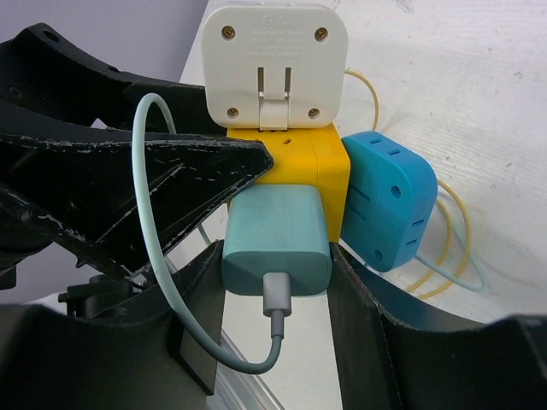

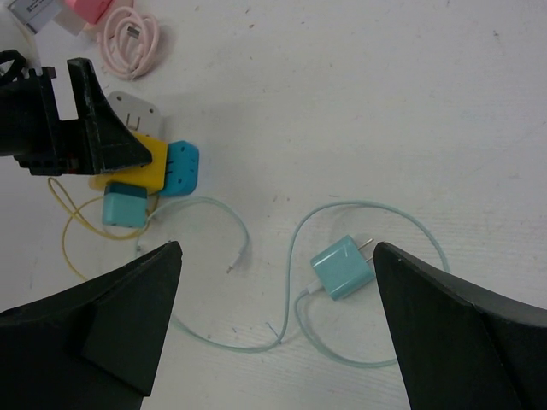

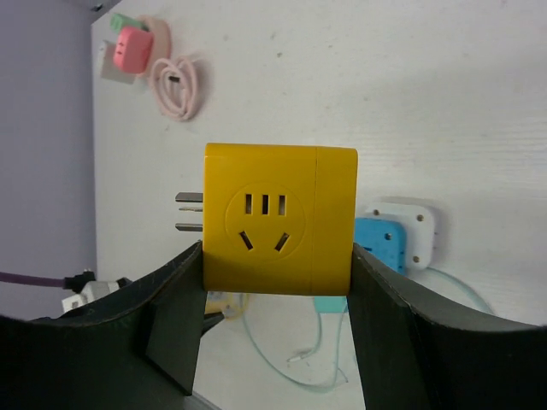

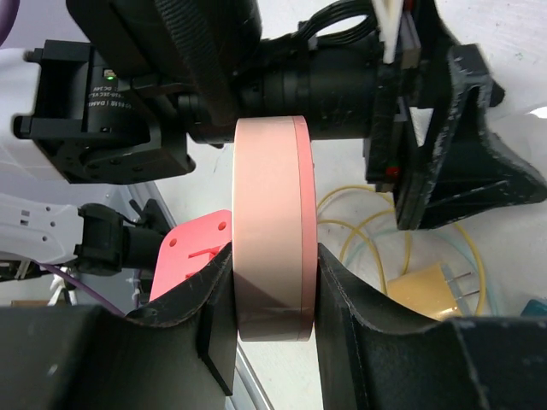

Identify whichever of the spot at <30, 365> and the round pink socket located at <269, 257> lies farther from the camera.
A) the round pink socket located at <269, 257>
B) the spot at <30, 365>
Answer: A
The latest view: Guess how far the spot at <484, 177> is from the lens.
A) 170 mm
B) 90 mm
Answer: A
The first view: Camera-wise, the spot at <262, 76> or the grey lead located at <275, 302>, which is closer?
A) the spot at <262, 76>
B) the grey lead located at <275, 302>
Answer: B
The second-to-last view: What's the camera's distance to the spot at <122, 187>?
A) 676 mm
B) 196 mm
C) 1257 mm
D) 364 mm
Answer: A
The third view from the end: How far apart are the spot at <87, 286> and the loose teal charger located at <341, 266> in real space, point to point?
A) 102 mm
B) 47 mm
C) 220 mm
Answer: C
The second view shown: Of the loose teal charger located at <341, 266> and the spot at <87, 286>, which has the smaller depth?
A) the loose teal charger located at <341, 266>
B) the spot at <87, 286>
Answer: B
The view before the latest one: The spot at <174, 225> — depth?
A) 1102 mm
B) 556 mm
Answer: B
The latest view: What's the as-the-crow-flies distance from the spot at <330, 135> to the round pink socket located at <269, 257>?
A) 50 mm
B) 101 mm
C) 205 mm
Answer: B
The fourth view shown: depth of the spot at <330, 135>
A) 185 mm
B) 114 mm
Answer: A
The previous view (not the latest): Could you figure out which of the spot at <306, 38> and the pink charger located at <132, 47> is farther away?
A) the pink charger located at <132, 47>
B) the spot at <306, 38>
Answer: A
